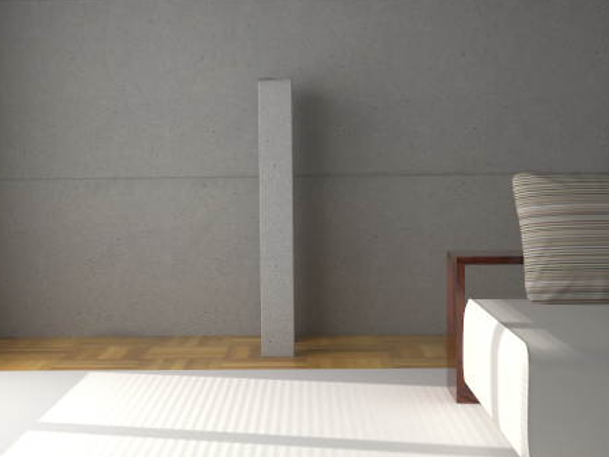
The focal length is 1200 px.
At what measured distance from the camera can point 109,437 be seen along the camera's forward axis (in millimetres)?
5163

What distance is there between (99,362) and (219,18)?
2519 millimetres

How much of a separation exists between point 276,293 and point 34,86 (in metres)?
2.33

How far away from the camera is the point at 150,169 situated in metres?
8.20

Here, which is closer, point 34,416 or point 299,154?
point 34,416

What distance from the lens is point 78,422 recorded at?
5.47m

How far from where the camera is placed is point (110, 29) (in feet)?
26.7

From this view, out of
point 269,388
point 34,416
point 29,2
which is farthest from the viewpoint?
point 29,2

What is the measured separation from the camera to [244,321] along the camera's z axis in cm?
825

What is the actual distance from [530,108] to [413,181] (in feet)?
3.04

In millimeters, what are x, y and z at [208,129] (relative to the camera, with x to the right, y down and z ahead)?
(-654, -671, 8180)

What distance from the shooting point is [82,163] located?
8192 millimetres

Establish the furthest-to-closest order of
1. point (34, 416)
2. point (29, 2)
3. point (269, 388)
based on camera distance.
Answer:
point (29, 2), point (269, 388), point (34, 416)

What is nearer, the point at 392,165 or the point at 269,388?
the point at 269,388

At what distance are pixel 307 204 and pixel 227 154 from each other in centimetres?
65

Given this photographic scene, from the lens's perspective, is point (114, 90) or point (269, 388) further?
point (114, 90)

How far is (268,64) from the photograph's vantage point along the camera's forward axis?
816cm

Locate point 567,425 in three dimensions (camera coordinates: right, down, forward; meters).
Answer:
(0.93, 0.69, 4.25)

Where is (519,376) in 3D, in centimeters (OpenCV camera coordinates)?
(76, 52, 429)

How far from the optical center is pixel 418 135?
8.18m

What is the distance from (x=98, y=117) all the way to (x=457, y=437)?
159 inches

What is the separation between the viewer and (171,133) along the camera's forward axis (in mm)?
8183

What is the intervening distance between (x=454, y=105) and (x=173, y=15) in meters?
2.00
